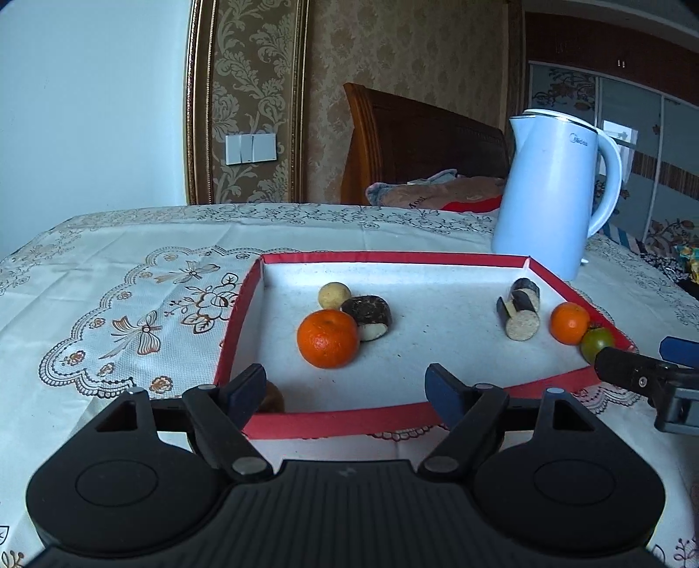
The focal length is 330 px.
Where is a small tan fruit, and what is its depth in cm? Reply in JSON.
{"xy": [334, 295], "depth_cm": 27.3}
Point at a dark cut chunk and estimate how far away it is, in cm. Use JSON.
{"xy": [369, 317], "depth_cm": 24.9}
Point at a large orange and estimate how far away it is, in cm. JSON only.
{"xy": [328, 339], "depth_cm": 21.3}
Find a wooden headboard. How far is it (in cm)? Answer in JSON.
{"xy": [420, 144], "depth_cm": 138.9}
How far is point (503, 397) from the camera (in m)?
0.088
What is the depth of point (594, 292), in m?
0.365
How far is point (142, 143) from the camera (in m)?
0.708
